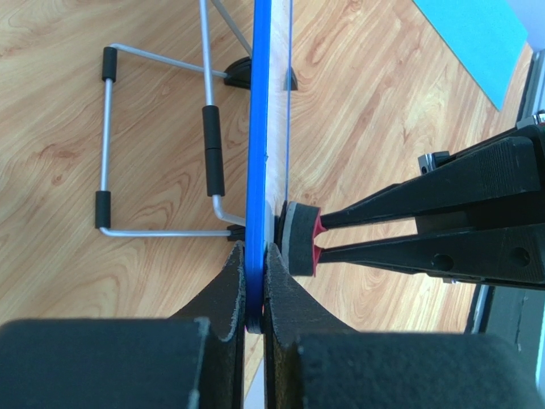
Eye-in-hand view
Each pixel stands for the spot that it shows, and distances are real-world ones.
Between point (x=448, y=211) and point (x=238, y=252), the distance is 11.4 cm.
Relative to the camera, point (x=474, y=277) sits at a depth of 17.7 cm.
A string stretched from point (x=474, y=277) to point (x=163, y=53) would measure 29.3 cm.
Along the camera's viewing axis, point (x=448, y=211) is 18.5 cm out.
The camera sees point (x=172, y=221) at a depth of 29.3 cm.
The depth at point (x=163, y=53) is 32.1 cm.
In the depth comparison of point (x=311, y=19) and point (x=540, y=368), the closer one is point (x=311, y=19).
